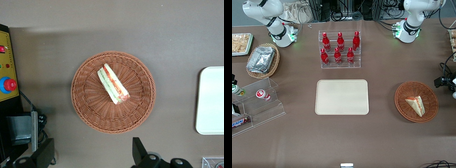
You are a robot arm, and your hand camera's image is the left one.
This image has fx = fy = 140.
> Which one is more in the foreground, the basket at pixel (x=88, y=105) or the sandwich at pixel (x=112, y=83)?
sandwich
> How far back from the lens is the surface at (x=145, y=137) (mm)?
551
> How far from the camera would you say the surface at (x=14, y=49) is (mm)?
511
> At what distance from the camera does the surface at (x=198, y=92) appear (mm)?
508
